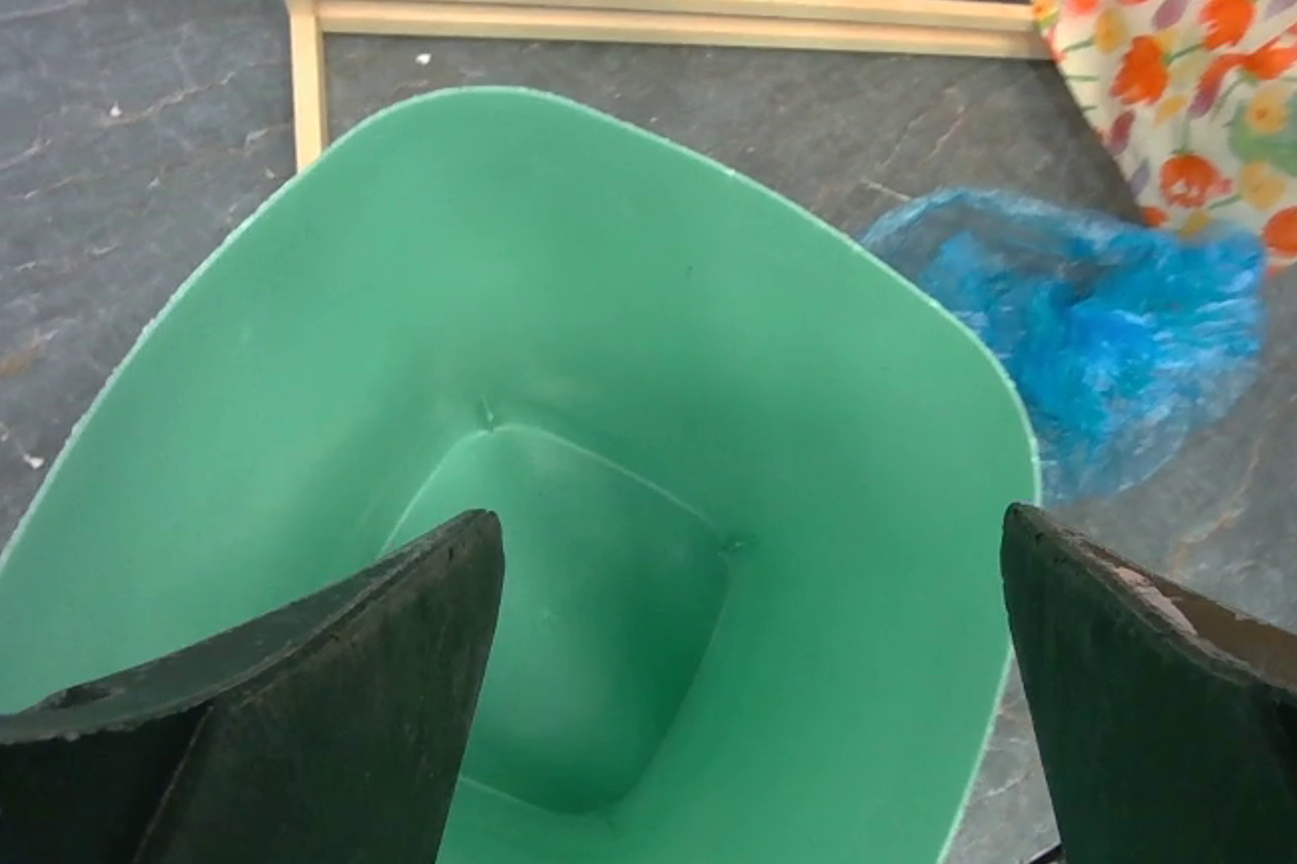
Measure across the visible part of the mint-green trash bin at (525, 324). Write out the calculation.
True size ≈ 22.5 cm
Edges: (133, 352), (997, 695)
Apparent size = √((997 - 133)² + (695 - 352)²) = 930 px
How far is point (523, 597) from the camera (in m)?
0.43
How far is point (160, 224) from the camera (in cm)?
43.5
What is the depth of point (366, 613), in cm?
9.8
